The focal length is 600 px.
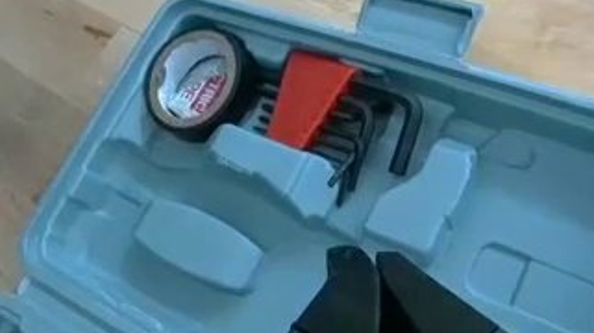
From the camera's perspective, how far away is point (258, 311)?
201 millimetres

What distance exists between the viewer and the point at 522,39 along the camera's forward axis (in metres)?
0.216

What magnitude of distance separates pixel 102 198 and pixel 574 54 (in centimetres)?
18.2

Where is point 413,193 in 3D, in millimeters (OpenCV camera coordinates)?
(37, 9, 189)

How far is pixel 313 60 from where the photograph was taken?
0.216 metres

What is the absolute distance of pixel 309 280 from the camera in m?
0.200

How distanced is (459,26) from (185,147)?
0.110m

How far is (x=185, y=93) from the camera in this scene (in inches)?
9.21

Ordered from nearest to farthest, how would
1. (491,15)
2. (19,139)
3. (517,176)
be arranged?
(517,176) < (491,15) < (19,139)

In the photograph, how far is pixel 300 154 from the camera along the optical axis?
0.203 meters

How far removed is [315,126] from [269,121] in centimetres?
2.2

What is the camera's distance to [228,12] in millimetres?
234

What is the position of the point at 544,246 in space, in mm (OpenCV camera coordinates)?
(76, 25, 180)

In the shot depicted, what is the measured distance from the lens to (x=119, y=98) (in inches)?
9.26

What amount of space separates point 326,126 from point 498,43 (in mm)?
72

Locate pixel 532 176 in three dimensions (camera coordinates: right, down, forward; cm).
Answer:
(7.5, 0.3, 18.9)

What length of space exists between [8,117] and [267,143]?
0.142m

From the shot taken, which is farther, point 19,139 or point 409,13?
point 19,139

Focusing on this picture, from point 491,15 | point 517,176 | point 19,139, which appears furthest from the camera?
point 19,139

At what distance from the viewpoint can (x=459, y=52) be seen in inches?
7.53

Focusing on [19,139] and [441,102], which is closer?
[441,102]

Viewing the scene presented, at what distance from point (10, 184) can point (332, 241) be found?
0.494ft

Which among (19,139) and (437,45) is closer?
(437,45)
